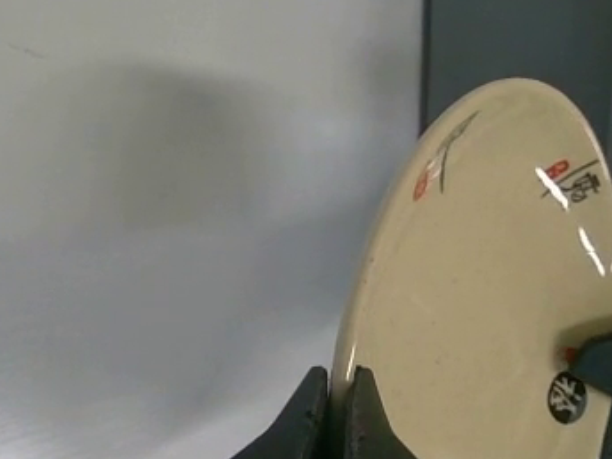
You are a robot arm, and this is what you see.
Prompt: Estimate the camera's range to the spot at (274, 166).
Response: 360 mm or so.

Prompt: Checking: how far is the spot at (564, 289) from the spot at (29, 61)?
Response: approx 191 mm

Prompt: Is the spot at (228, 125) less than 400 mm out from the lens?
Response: Yep

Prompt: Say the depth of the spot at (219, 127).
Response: 323 mm or so.

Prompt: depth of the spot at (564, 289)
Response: Estimated at 223 mm.

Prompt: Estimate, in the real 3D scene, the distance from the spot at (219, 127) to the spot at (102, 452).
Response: I get 148 mm.

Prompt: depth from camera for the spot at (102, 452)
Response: Somewhere near 276 mm.

